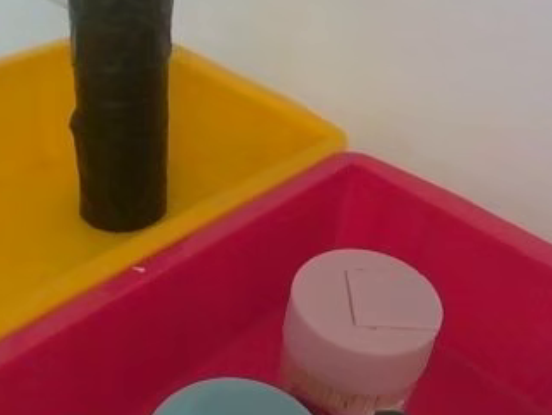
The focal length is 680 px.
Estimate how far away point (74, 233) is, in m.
0.354
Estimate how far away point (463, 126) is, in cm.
34.1
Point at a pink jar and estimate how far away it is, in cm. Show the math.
Pixel: (363, 317)
Opposite edges: (283, 331), (409, 394)
Span in the image = √((409 - 283)² + (394 - 331)²) = 141 px
True span ≈ 4.5 cm
Depth = focal length × true span / span in the image = 680 × 4.5 / 141 = 21.7 cm
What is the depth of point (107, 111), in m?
0.304
